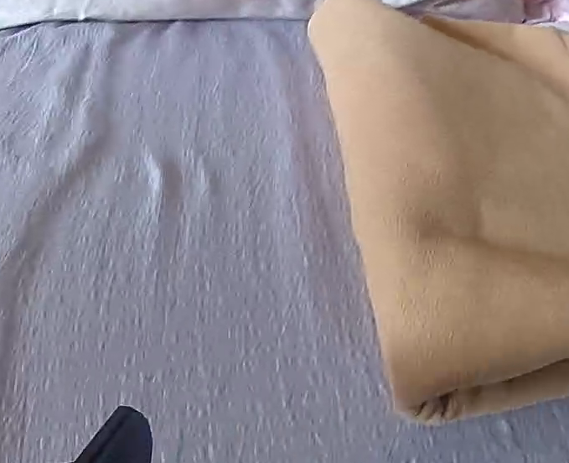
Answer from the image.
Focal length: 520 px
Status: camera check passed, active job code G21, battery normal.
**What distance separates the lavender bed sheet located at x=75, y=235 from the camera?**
204 millimeters

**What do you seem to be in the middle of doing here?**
I seem to be folding a tan cloth item on a bed.

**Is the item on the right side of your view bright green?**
No, it's tan.

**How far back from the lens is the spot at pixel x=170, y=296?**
185 millimeters

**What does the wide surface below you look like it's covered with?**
It looks like a soft, textured fabric.

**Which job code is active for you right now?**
G21

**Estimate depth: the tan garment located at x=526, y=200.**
184 millimeters

